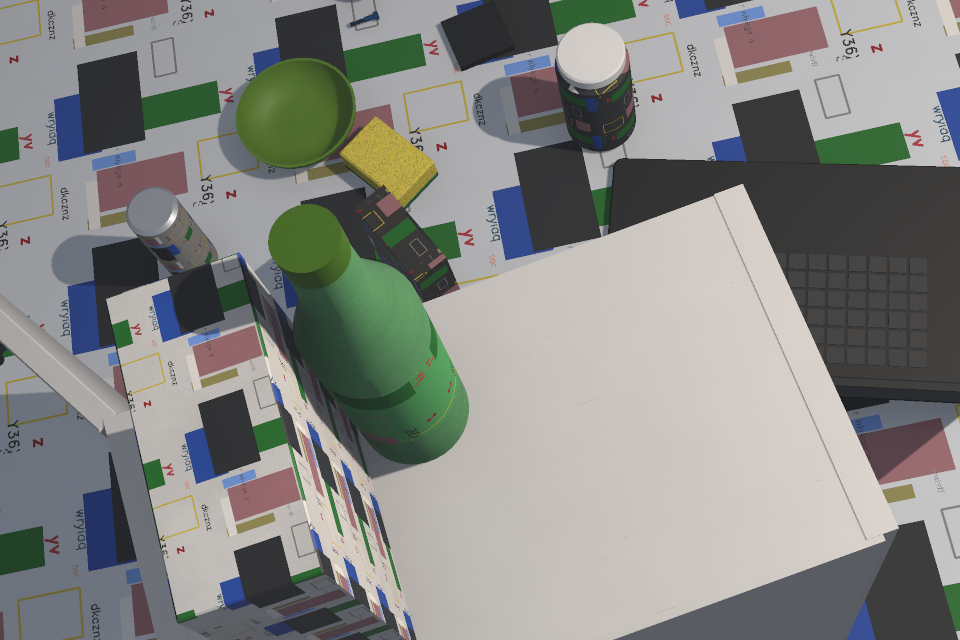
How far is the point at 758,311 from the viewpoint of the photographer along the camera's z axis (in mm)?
808

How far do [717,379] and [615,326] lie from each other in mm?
62

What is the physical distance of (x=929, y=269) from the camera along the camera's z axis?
1.455 m

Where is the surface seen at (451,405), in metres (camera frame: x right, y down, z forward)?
(-0.014, 0.043, 0.770)

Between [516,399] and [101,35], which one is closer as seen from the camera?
[516,399]

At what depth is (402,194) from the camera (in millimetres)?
1548

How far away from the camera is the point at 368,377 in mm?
676

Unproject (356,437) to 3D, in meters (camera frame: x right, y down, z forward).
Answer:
(-0.066, 0.062, 0.805)

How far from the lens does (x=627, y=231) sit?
835 millimetres

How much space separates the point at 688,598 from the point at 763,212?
80.1cm

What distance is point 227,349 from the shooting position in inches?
24.60

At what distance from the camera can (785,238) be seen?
148.8 centimetres

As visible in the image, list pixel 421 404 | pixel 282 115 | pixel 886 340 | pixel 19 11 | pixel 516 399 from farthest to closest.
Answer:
pixel 19 11
pixel 282 115
pixel 886 340
pixel 516 399
pixel 421 404

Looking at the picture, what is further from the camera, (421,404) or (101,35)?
(101,35)

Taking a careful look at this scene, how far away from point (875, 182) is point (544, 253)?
334mm

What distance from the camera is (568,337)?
0.818 m

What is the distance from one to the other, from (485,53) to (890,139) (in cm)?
43.0
